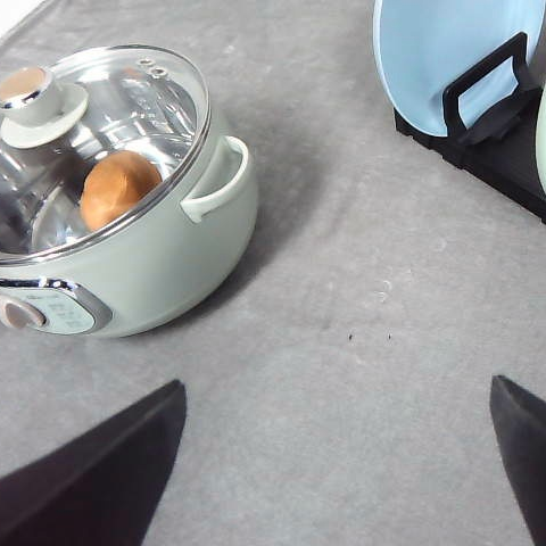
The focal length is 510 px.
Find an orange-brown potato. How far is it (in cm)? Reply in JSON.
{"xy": [122, 176], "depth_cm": 43.9}
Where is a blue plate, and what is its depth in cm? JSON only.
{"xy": [428, 40], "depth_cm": 47.3}
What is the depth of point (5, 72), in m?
0.772
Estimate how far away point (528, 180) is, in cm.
46.6
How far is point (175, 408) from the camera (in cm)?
11.5
